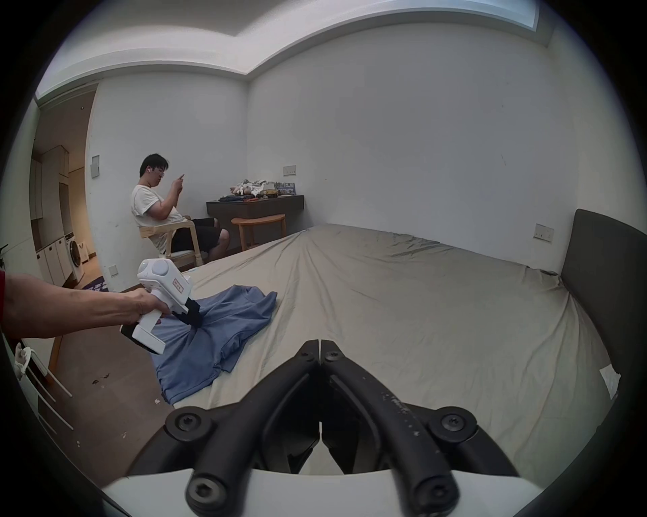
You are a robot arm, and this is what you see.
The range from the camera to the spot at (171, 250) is 1.14 m.
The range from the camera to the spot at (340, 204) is 1.56 m.
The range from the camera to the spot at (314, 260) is 0.92 m.
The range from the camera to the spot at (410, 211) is 1.25 m.
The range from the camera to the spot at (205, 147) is 1.62 m.
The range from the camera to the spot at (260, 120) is 1.76 m.
